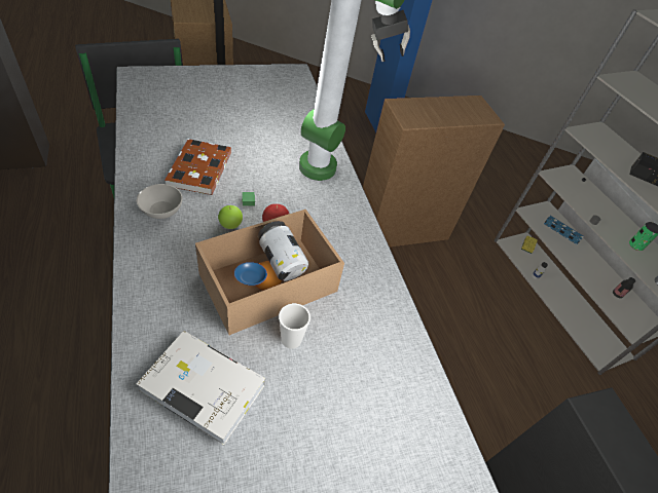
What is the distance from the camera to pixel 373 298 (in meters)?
1.23

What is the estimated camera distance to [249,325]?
1.12 metres

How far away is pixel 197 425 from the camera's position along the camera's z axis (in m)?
0.95

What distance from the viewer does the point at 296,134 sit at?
1.65 meters

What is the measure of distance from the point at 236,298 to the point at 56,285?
4.685ft

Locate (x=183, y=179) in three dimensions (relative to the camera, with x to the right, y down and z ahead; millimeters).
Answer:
(-430, -199, 1393)

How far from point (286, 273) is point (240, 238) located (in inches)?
6.50

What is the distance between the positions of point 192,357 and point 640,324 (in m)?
2.03

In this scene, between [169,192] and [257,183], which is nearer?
[169,192]

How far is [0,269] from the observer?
2180mm

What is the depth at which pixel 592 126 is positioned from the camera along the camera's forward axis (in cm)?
217.5

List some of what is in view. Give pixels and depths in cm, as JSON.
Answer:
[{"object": "jar", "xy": [282, 251], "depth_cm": 110.7}, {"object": "bowl", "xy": [250, 273], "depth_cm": 114.0}, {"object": "book", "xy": [202, 386], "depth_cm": 98.5}]

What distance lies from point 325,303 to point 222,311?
0.26 metres

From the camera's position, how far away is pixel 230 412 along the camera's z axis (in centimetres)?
95.8

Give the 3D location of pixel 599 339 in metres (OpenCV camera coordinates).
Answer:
(1.359, 0.467, 2.363)

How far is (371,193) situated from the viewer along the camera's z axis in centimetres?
239.2

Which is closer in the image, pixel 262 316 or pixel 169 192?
pixel 262 316

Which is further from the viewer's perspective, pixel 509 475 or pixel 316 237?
pixel 509 475
